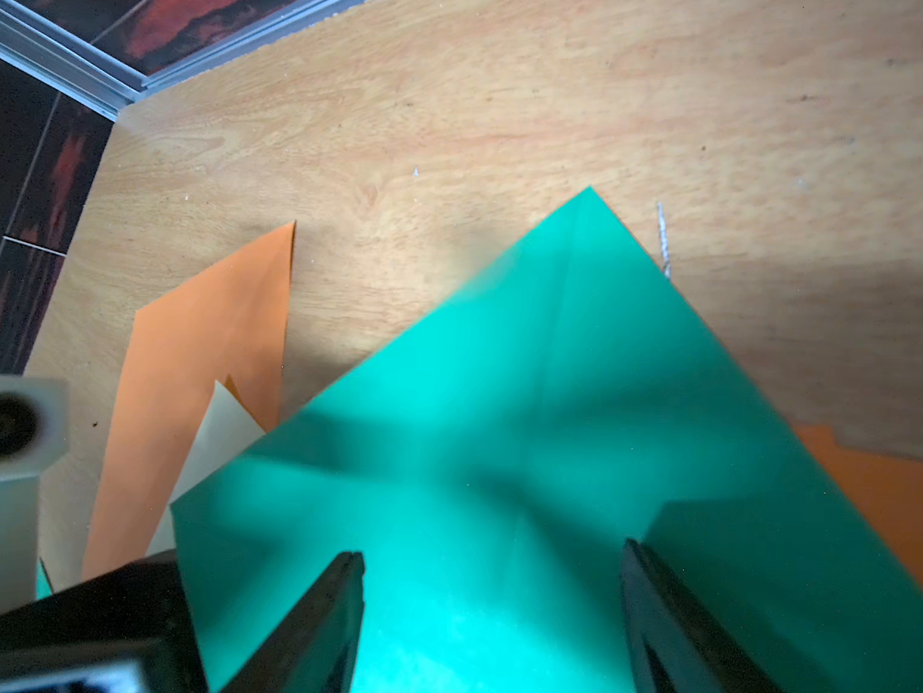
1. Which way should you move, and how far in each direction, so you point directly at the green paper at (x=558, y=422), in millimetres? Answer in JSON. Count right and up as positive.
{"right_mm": 19, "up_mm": 23}
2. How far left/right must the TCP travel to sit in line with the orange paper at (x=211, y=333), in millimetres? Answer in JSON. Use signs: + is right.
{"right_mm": -158}
